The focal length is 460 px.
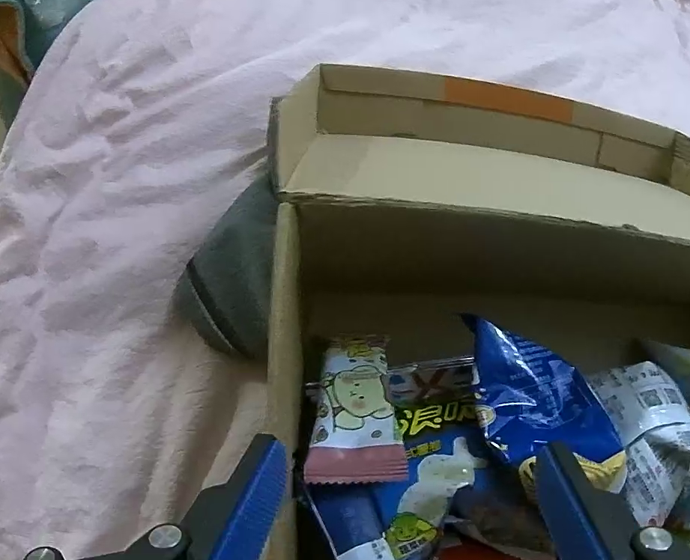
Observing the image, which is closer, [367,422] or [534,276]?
[367,422]

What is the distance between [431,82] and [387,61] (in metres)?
0.20

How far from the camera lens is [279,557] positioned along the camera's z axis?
122 millimetres

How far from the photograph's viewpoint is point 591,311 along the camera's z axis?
24.3 centimetres

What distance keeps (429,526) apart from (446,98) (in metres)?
0.26

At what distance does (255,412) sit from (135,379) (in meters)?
0.08

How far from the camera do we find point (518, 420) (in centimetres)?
16.2

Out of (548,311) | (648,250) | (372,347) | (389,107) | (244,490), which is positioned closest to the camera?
(244,490)

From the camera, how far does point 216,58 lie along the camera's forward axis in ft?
1.27

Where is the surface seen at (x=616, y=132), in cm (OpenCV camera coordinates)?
(20.2, -11.9, 29.7)

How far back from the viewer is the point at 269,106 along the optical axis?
0.37 meters

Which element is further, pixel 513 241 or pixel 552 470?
pixel 513 241

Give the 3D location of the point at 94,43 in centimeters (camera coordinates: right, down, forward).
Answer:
(-20.9, -19.5, 30.0)

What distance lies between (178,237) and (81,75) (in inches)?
6.44

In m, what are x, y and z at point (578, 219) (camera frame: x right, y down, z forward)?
(0.082, -0.023, 0.149)

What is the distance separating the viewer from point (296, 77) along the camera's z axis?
0.40 m

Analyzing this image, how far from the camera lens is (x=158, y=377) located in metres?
0.25

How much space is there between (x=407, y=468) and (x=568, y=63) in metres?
0.54

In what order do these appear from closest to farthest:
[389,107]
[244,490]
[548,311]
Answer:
[244,490], [548,311], [389,107]

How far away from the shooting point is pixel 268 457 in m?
0.10

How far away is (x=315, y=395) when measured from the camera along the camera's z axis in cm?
18.7

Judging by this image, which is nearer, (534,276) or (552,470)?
(552,470)

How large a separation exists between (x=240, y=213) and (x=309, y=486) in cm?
18.2
